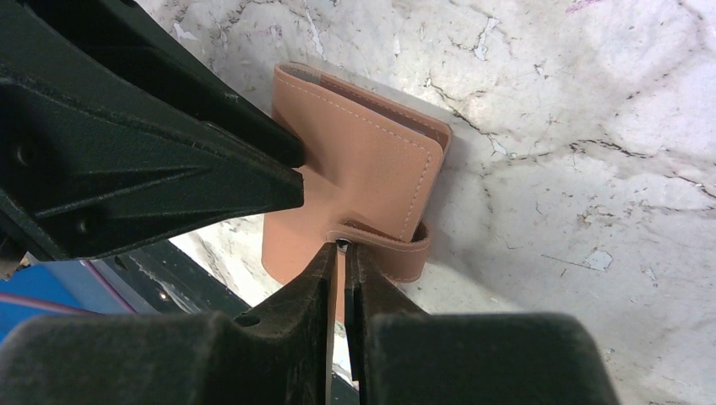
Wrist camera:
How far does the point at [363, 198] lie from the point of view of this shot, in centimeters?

Approximately 14.3 centimeters.

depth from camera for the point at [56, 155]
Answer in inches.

The camera is 4.1 inches from the point at [56, 155].

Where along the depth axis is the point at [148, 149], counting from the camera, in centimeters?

Roughly 10.7 centimeters.

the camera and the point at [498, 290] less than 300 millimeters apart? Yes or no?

yes

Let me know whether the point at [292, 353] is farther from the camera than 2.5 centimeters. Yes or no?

yes

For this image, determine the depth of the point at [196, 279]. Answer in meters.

0.305 meters, roughly.

